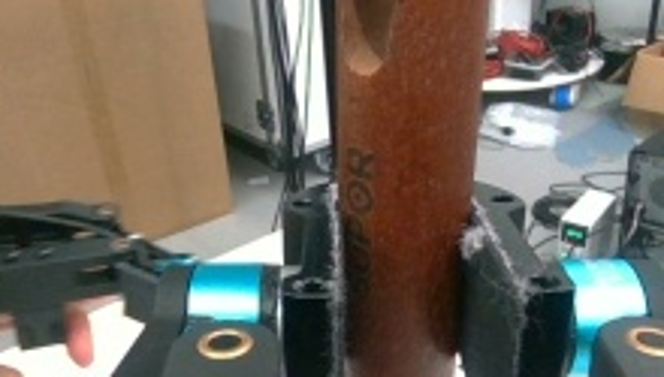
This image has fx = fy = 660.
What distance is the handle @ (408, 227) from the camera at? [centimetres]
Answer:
8.6 centimetres
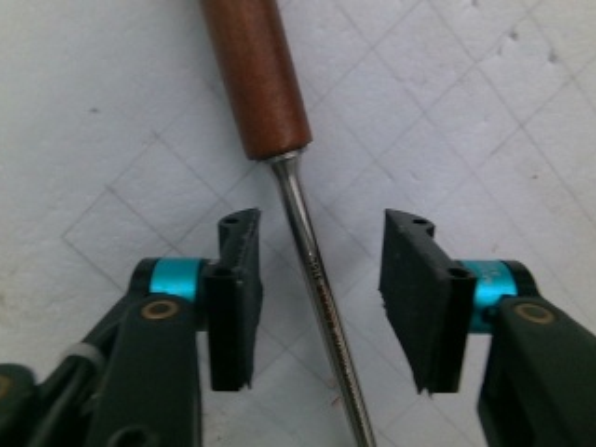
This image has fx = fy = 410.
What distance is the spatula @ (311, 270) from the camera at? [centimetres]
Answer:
10.8 centimetres
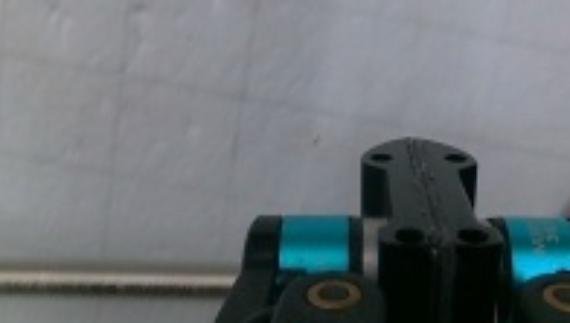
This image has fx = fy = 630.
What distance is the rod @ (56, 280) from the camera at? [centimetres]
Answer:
13.3 centimetres
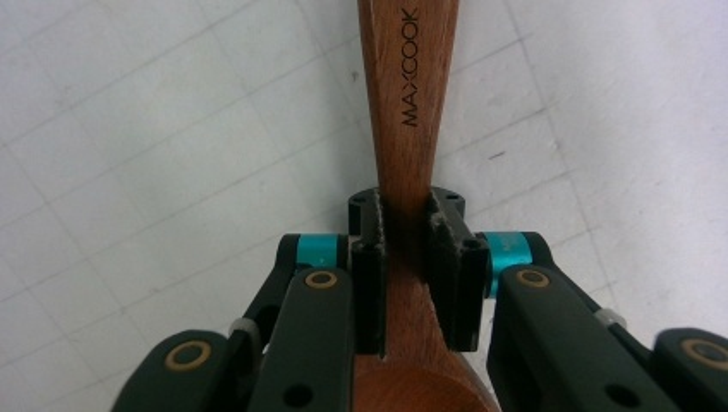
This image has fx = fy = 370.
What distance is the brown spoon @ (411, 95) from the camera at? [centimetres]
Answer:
8.1 centimetres
